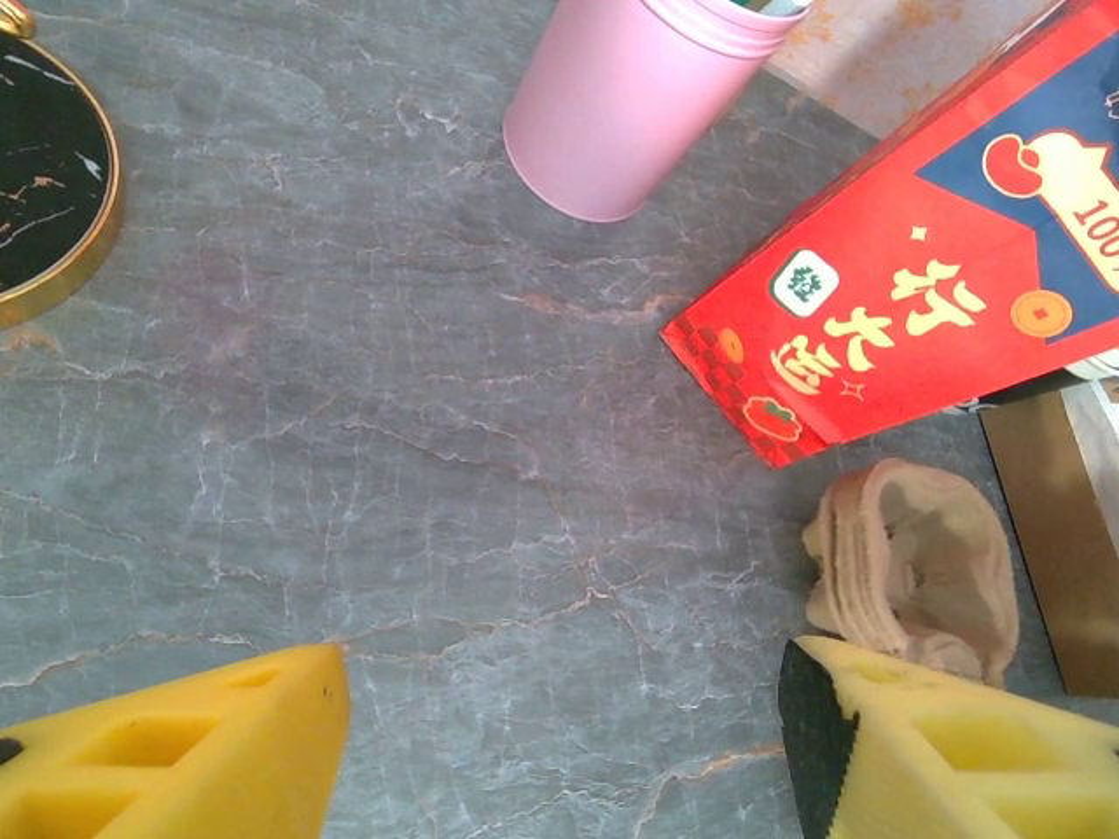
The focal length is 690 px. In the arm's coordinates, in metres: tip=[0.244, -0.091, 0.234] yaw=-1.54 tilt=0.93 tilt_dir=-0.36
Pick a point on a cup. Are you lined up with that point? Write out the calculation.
Cup: pixel (626, 79)
Going straight down, the gripper lands at: (325, 690)
Error right in the image ≈ 0.098 m
Error up in the image ≈ 0.278 m
Image right, in the arm's axes = (cos(yaw), sin(yaw)) = (cos(-1.54), sin(-1.54)) = (0.031, -1.000)
Image up, in the arm's axes = (-sin(yaw), cos(yaw)) = (1.000, 0.031)
Move = error right · image right + error up · image up = 0.098 · (0.031, -1.000) + 0.278 · (1.000, 0.031) = (0.281, -0.089) m
Target = tip + move = (0.244, -0.091) + (0.281, -0.089) = (0.525, -0.180) m
Length of the move = √(0.281² + (-0.089)²) = 0.295 m
Lined up (within 0.02 m)? 0.295 ≥ 0.02, so no
